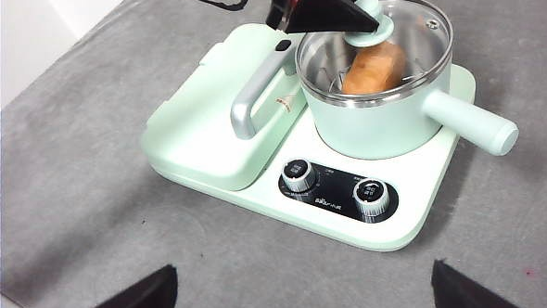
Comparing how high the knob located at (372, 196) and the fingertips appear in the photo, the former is higher.
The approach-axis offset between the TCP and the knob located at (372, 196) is 0.262 m.
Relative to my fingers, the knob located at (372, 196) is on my right.
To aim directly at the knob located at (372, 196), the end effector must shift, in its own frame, down.
